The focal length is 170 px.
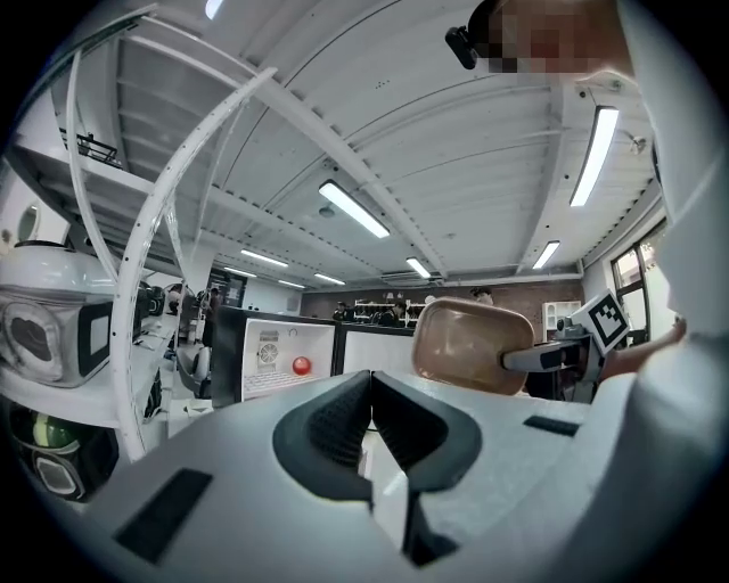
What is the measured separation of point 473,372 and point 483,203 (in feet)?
8.35

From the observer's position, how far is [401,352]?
657mm

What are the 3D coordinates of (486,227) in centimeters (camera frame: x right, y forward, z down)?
(195.3, 238.1, -100.4)

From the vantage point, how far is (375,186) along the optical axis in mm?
1780

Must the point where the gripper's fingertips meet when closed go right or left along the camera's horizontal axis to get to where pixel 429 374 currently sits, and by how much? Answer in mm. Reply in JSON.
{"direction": "right", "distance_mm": 86}

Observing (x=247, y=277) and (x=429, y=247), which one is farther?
(x=247, y=277)

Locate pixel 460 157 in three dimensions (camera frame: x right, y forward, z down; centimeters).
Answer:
(94.6, 135.6, -132.2)

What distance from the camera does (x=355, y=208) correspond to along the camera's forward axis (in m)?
1.90

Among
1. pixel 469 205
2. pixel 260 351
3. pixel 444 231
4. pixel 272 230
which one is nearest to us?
pixel 260 351

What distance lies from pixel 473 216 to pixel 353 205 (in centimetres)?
179.0

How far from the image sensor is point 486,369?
200 mm

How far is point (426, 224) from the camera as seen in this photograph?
264.1cm

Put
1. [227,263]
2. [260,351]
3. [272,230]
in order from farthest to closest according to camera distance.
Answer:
[227,263] → [272,230] → [260,351]

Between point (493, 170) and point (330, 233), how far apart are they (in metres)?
2.84

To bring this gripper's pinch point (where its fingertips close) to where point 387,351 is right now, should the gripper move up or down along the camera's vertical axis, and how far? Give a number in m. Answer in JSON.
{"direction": "down", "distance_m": 0.199}

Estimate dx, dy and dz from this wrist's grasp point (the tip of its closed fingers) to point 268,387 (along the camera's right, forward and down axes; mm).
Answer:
(-359, 407, 301)

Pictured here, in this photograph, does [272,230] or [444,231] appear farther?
[272,230]

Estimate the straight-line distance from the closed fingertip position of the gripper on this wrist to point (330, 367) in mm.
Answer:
672

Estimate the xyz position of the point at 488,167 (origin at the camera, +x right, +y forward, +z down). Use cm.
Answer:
(128.5, 137.5, -128.3)

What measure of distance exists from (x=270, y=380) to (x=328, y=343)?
285 millimetres

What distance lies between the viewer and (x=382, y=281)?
5.19m

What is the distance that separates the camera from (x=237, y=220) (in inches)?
109.72

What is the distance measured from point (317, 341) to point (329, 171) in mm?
1914

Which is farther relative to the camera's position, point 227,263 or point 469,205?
point 227,263

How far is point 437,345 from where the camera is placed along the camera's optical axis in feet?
0.77

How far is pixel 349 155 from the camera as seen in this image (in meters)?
1.42

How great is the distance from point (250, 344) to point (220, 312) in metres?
0.17
